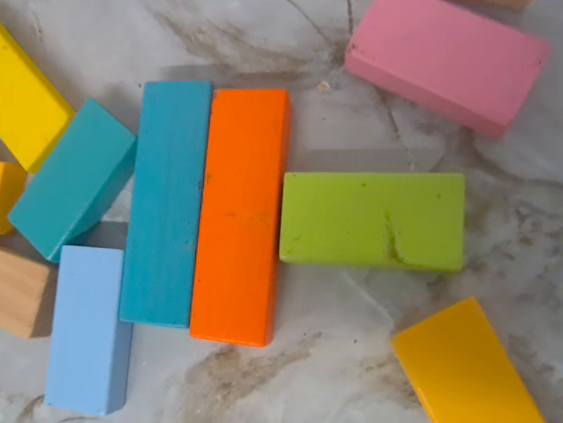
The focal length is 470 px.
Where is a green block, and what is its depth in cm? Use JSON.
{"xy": [372, 222], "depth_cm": 15.9}
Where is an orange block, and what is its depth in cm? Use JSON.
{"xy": [239, 216], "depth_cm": 17.2}
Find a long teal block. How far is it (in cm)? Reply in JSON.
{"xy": [167, 202], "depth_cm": 18.0}
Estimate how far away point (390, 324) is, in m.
0.168
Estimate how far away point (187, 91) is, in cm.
18.1
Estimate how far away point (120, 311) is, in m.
0.182
